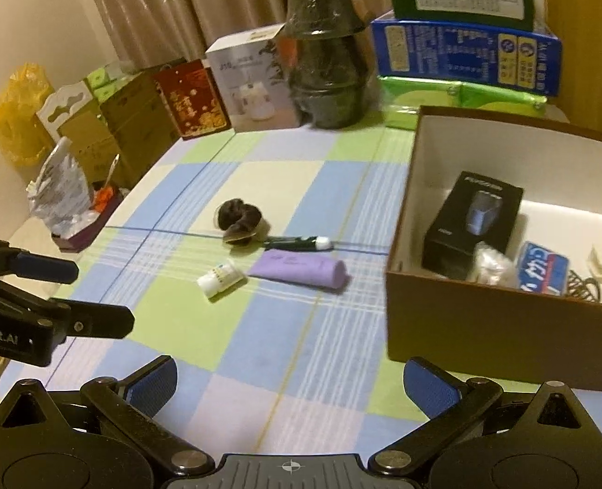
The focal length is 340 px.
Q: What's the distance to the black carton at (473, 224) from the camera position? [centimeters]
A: 31.0 centimeters
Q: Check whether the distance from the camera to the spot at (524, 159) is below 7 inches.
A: No
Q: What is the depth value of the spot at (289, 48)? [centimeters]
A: 52.7 centimeters
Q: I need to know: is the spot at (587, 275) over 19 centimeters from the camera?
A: Yes
